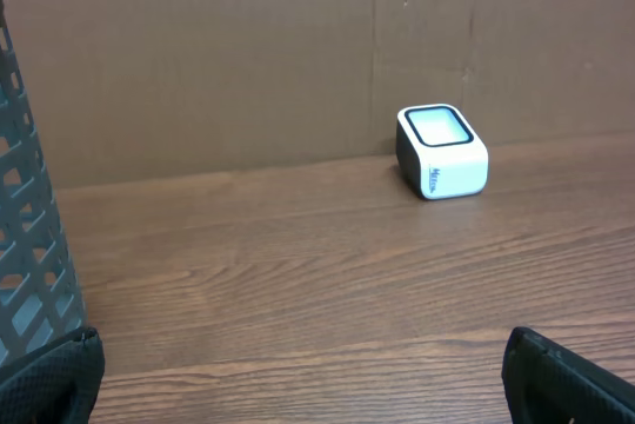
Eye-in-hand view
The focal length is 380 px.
> I need the distance from the fingertips to the grey basket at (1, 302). Tell me briefly.
189 mm from the fingertips.
